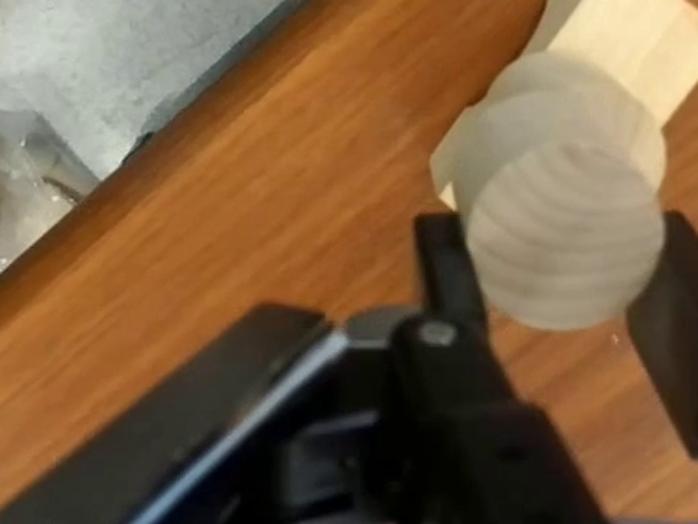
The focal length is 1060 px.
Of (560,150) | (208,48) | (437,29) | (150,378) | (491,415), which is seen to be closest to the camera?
(491,415)

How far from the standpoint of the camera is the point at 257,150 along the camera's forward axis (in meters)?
0.243

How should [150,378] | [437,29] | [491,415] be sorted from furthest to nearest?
[150,378], [437,29], [491,415]

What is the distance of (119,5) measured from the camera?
966 mm

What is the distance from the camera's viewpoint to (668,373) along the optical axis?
156 millimetres

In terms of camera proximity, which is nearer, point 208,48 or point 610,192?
point 610,192

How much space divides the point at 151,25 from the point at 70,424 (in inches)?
29.78

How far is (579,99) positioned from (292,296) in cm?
10.3

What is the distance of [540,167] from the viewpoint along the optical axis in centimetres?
15.7

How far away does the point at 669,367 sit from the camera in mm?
155

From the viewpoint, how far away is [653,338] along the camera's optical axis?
0.163 m

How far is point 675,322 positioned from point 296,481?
0.061 m

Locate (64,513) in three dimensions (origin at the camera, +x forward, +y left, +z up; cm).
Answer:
(9.8, 2.5, -2.2)

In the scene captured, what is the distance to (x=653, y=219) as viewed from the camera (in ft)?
0.517

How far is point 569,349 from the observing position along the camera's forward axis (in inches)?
10.29

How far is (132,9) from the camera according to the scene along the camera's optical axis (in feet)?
3.177

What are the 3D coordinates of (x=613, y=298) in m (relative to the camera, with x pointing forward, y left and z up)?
(0.163, -0.040, -0.005)

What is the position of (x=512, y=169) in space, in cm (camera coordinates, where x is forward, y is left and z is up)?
(15.8, -2.5, 1.4)

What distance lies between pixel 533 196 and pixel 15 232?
2.884 ft

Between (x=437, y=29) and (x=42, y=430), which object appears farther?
(x=42, y=430)

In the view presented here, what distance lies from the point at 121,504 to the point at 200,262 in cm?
15.7

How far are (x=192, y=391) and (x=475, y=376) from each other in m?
0.031

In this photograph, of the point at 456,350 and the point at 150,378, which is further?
the point at 150,378
